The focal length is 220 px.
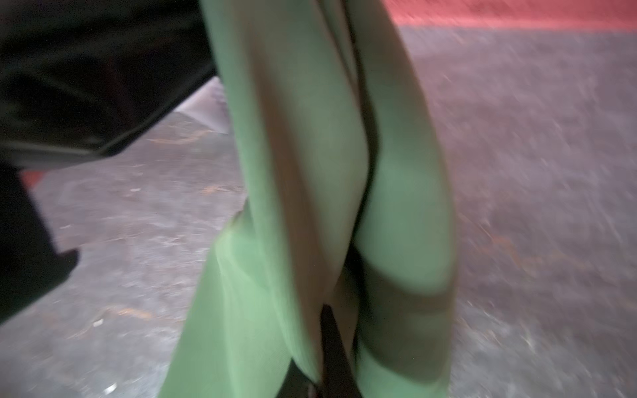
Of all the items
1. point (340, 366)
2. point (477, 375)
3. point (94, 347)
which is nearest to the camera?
point (340, 366)

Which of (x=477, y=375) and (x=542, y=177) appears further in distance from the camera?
(x=542, y=177)

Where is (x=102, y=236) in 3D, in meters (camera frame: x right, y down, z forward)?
(-0.333, 0.061, 0.350)

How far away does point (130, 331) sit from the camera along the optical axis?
0.923ft

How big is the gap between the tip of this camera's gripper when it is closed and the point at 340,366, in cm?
3.2

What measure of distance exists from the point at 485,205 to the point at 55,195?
0.688 meters

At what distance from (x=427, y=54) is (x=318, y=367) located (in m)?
0.403

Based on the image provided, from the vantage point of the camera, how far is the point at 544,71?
284 millimetres

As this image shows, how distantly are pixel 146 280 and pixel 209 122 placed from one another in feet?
0.728

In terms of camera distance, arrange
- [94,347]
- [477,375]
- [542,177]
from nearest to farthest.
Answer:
[477,375], [542,177], [94,347]

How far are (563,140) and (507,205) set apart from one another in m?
0.098

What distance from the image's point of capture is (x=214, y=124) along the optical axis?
0.330 meters

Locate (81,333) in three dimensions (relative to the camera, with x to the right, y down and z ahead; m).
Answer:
(-0.309, 0.172, 0.296)

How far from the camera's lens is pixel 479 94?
293 millimetres

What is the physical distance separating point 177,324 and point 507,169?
422 mm

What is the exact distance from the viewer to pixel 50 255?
0.062 m

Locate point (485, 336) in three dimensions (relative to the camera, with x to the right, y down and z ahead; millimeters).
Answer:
(156, 120, 203)

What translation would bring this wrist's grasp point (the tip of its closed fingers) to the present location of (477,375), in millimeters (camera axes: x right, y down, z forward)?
(141, 97, 99)

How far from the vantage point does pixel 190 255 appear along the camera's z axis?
302mm

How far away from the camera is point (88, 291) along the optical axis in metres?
0.318

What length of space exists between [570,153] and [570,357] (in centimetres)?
18.9

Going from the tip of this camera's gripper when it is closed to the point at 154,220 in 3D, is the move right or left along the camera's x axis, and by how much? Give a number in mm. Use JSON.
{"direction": "left", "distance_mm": 244}

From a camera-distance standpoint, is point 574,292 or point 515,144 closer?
point 574,292

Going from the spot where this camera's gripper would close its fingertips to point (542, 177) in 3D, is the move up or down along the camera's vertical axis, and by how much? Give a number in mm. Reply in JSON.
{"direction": "up", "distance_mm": 67}

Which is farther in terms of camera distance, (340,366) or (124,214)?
(124,214)

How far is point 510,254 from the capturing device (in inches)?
8.70

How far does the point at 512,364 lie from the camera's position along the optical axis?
192 millimetres
